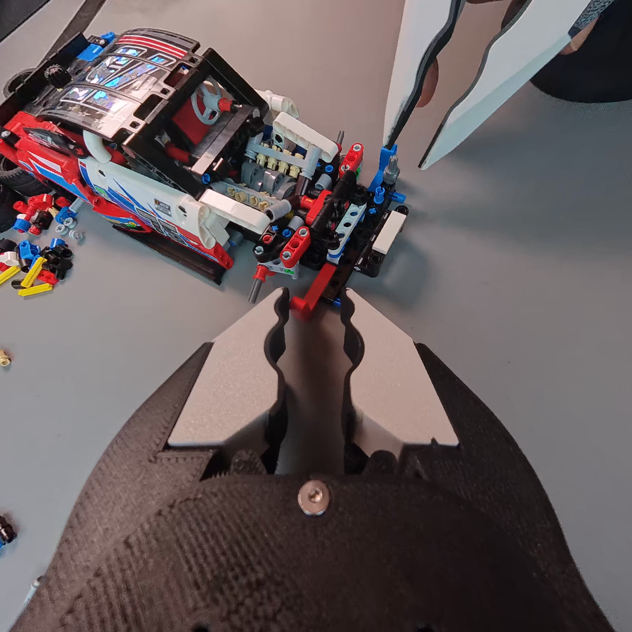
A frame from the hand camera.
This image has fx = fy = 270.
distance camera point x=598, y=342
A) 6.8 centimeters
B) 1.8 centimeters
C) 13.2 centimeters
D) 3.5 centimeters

C

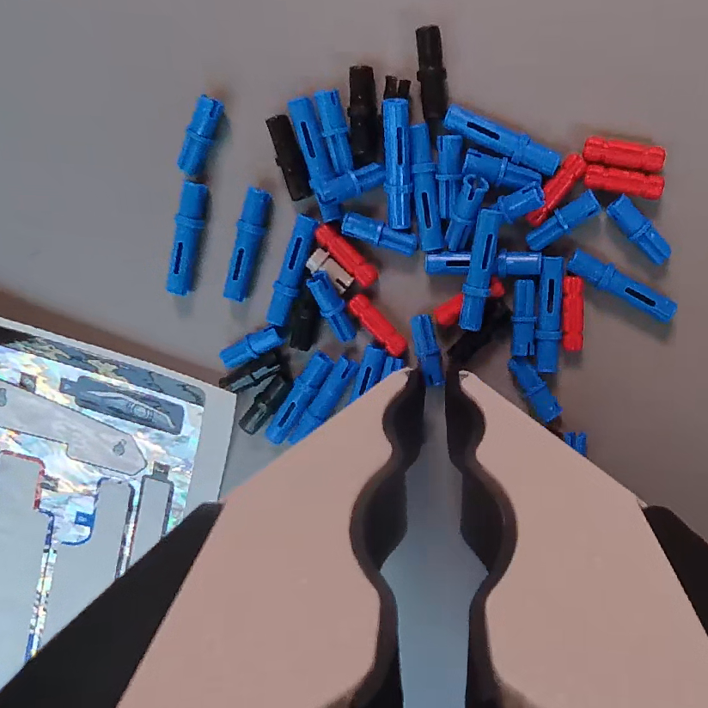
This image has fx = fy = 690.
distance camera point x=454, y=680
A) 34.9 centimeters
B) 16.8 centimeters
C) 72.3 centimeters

B

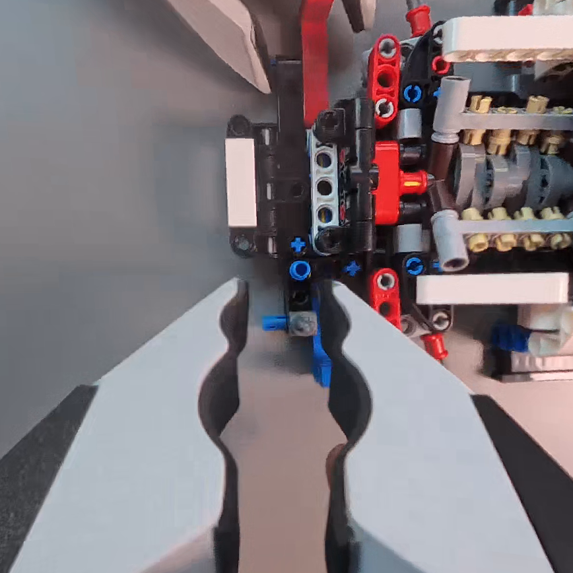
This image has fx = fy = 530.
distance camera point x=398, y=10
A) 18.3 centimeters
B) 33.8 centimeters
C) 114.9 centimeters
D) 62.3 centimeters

A

